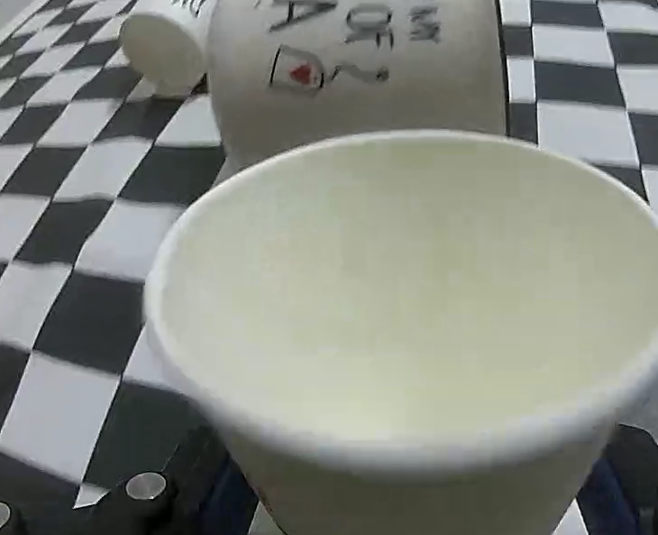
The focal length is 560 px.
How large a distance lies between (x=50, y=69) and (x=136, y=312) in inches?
9.84

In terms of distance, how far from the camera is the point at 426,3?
4.71 inches

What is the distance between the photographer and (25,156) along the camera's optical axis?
10.81 inches

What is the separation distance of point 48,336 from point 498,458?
0.189 meters

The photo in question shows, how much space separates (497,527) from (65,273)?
0.199 m

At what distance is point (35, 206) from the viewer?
24.4 cm

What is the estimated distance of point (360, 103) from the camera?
5.02 inches

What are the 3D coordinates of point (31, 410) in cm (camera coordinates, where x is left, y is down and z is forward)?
(10.7, 5.1, 17.3)

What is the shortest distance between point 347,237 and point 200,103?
20.4cm

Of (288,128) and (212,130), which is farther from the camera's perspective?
(212,130)

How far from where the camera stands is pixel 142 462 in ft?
0.510

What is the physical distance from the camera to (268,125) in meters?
0.140

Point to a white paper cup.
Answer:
(419, 326)

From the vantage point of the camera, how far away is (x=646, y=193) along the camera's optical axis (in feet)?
0.599

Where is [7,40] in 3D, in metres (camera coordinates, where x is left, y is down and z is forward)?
(0.300, -0.195, 0.414)

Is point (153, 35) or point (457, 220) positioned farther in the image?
point (153, 35)

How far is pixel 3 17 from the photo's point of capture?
0.473m

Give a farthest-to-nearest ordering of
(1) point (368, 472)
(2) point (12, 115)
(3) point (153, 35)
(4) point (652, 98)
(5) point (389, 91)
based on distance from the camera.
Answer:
1. (2) point (12, 115)
2. (3) point (153, 35)
3. (4) point (652, 98)
4. (5) point (389, 91)
5. (1) point (368, 472)
